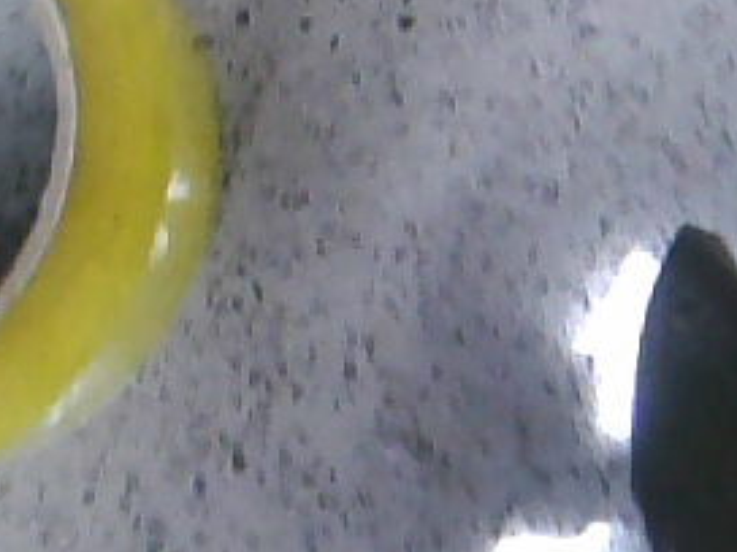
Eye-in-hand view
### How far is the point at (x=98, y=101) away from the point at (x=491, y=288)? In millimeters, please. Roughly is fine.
80 millimetres

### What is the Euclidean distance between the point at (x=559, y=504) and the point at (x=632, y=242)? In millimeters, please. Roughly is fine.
46 millimetres

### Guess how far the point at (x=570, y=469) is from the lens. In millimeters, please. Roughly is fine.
232 millimetres

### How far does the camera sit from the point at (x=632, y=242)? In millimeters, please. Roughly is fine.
232 millimetres

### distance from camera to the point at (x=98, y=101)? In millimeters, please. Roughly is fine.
188 millimetres

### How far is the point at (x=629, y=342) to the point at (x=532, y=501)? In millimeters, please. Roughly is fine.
31 millimetres

